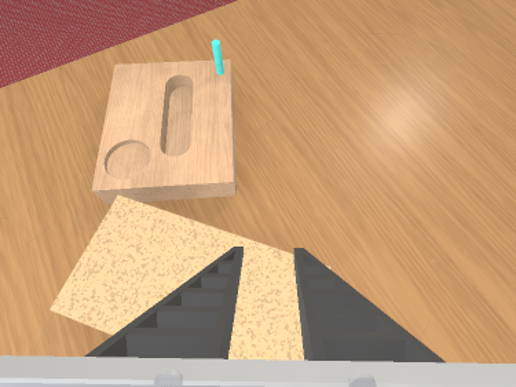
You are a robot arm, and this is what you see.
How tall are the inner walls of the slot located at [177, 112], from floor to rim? 1.9 cm.
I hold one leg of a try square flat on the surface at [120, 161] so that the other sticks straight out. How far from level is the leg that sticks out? 90 deg.
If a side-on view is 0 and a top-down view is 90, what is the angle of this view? 67 deg.
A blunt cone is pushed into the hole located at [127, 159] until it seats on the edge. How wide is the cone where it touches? 4.3 cm.
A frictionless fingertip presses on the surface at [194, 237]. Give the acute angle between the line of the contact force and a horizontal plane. 90 deg.
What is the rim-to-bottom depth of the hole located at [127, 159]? 0.6 cm.
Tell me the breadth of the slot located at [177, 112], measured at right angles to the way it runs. 3.0 cm.
